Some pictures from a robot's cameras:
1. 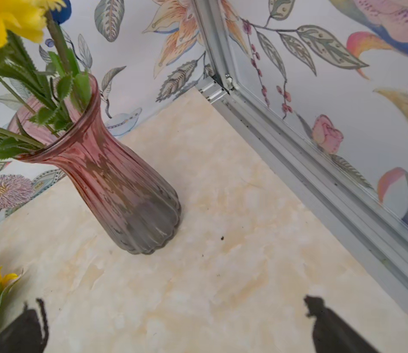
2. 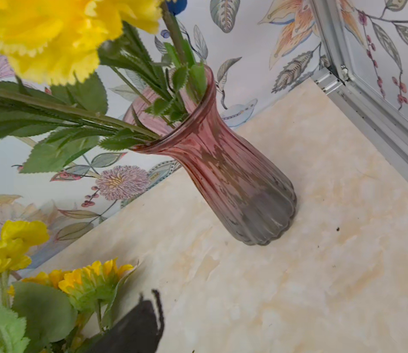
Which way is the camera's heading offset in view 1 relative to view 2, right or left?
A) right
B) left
A
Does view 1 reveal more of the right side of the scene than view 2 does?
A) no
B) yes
B
